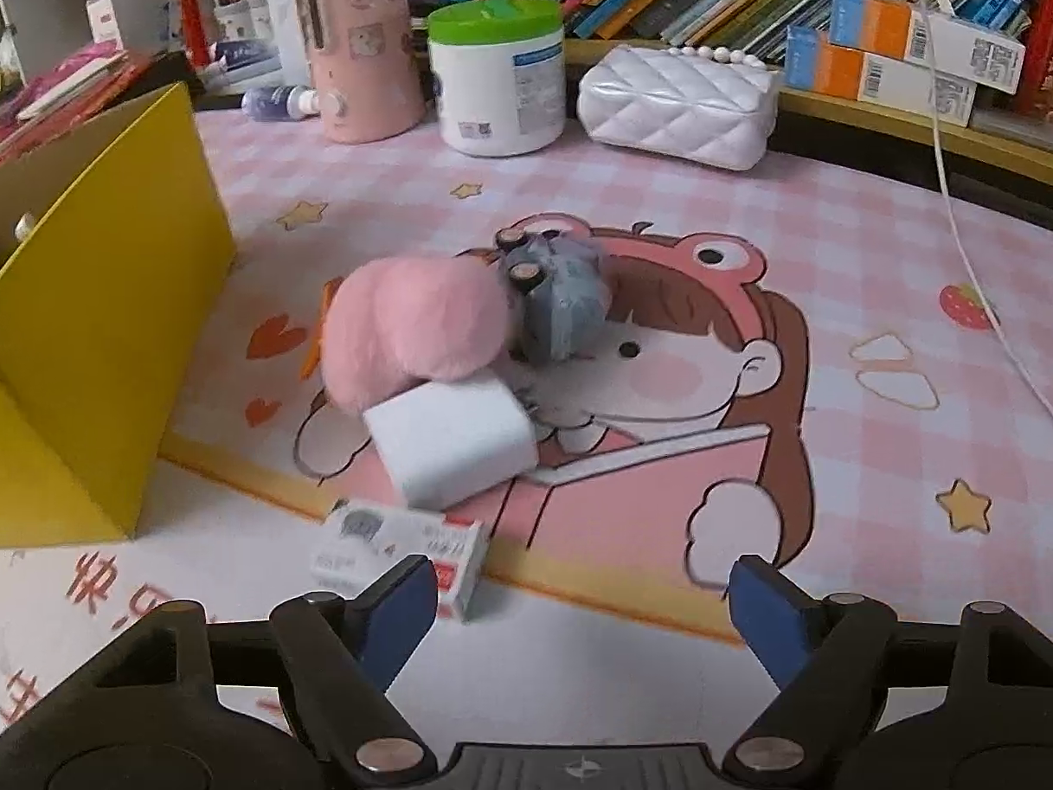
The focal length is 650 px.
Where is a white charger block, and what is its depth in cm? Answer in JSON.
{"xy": [455, 449], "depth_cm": 21.3}
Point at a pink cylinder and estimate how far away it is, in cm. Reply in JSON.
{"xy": [360, 47], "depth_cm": 39.5}
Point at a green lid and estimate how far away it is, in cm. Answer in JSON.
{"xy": [495, 22], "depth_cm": 34.6}
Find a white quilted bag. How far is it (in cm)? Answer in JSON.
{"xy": [680, 103], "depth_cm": 35.9}
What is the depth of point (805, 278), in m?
0.32
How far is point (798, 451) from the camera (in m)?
0.24
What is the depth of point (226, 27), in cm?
66.4
